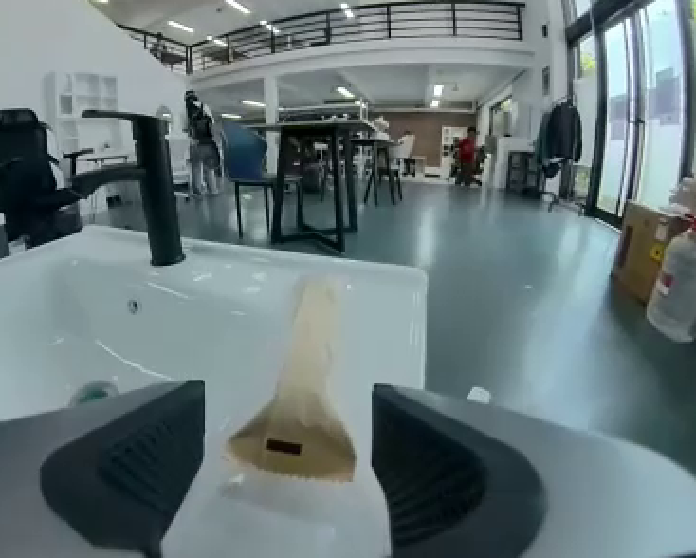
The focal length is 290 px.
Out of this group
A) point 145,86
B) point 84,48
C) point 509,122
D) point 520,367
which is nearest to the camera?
point 520,367

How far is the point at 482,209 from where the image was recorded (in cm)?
323.6

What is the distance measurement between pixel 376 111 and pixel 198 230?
18.747ft

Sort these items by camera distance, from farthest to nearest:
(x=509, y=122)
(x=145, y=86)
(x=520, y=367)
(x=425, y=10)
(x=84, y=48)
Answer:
(x=509, y=122) → (x=425, y=10) → (x=145, y=86) → (x=84, y=48) → (x=520, y=367)

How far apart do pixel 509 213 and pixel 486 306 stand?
2.424m

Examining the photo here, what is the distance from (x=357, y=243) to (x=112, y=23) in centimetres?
482.3

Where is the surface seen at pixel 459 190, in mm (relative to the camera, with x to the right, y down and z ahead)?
(1912, -1433, 4649)

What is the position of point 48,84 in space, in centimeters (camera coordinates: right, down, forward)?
(-345.6, -229.4, 174.1)

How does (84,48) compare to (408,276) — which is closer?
(408,276)

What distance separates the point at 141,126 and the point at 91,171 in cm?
7.5

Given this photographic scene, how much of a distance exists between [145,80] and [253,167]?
11.860ft

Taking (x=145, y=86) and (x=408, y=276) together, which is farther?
(x=145, y=86)

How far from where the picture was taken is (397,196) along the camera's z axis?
3.718 meters

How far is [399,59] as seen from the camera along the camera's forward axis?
4.532 m

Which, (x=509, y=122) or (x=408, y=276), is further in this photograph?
(x=509, y=122)

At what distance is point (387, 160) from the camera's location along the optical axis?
2.953 m

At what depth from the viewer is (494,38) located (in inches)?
155.41

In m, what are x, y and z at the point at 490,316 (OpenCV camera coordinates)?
(0.605, 0.161, 1.199)

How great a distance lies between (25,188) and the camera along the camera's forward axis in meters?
1.172

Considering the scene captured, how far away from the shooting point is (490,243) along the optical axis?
2.101 metres

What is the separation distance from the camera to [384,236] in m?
2.118

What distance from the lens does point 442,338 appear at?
1.043 metres

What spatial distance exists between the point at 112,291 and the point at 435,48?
6.125 meters
